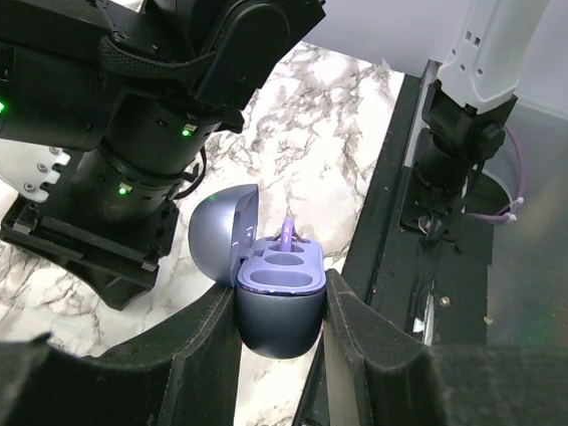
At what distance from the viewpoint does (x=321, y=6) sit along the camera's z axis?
0.198 m

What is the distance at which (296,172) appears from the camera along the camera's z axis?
499 mm

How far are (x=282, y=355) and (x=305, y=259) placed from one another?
0.032 m

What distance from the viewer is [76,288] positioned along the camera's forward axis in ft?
1.211

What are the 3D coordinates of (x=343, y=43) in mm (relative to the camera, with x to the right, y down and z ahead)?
(110, -310, 728)

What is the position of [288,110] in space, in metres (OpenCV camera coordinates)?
(0.007, -0.149, 0.577)

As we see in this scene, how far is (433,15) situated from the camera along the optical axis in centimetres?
64.5

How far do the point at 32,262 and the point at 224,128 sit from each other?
261 millimetres

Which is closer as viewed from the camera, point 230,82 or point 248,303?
point 248,303

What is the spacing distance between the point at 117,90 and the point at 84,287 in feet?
0.804

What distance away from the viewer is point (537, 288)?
0.425 meters

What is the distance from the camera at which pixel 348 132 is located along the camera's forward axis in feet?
1.842

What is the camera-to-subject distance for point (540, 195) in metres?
0.523

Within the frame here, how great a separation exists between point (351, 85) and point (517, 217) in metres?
0.319

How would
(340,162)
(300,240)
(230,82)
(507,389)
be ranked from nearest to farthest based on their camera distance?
(507,389) < (300,240) < (230,82) < (340,162)

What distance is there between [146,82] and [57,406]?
0.607ft

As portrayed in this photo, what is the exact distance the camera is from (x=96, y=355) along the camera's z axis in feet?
1.093

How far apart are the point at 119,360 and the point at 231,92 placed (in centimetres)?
15.8

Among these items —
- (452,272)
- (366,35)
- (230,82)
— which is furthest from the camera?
(366,35)

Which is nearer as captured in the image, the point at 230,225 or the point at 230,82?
the point at 230,225

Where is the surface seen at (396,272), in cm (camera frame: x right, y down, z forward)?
(12.3, 6.5, 42.1)

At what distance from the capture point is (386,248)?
1.445 feet

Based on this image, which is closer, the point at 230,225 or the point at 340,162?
the point at 230,225
